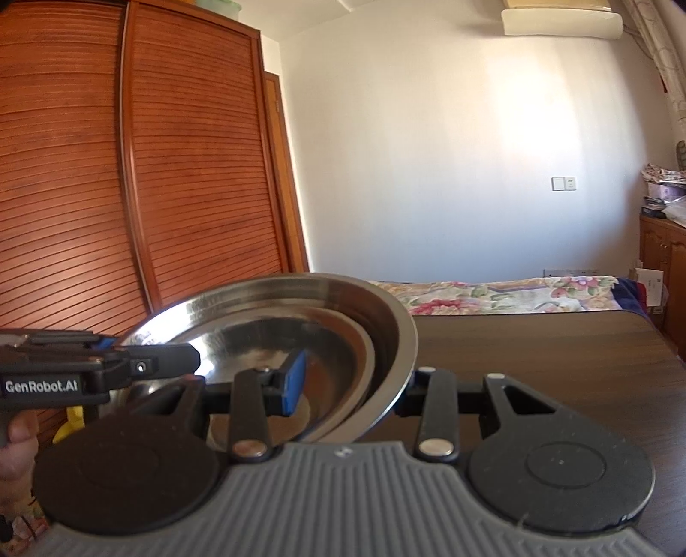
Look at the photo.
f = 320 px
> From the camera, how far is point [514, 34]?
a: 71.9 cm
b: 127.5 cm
b
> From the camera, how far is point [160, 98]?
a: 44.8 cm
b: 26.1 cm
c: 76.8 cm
c
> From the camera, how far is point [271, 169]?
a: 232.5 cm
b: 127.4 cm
b
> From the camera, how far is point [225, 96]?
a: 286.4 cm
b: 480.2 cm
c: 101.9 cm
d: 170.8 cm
c
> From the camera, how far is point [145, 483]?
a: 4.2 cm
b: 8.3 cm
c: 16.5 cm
a
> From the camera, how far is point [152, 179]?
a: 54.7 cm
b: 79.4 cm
b
